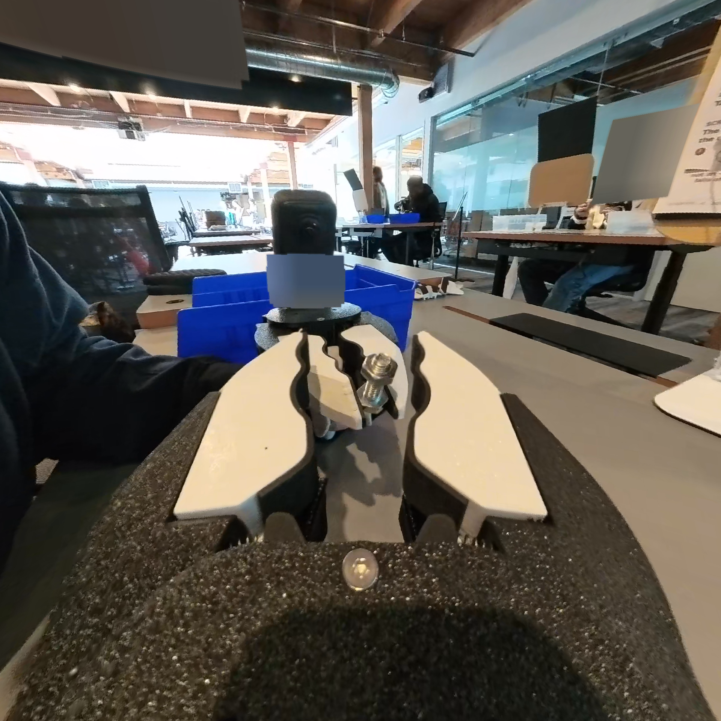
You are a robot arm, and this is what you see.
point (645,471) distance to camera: 22.8cm
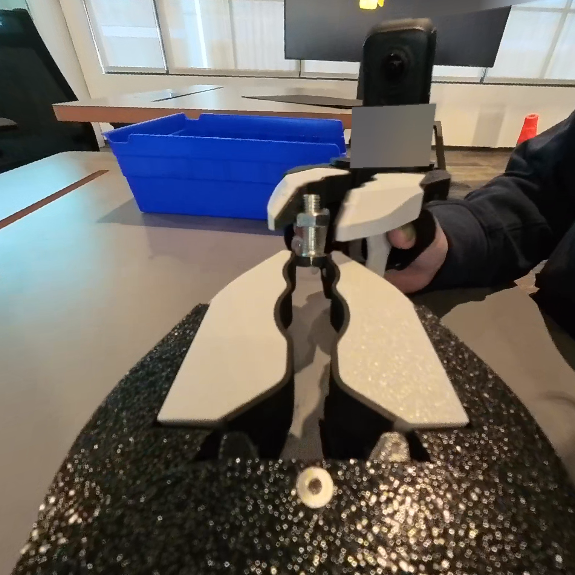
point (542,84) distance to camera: 323.7cm
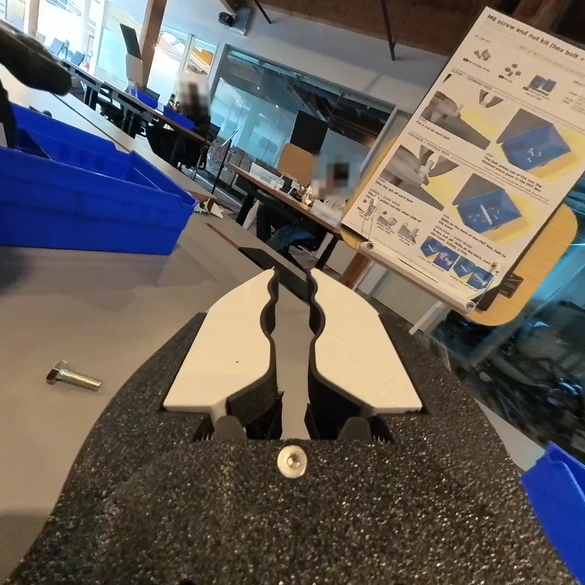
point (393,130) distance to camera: 350.9cm
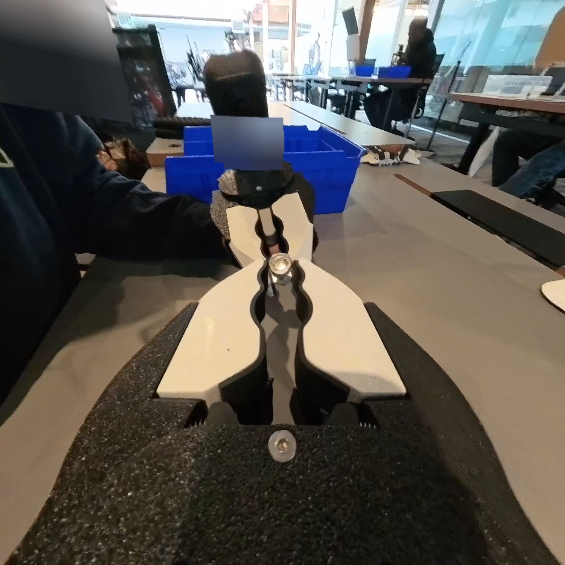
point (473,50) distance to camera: 365.2cm
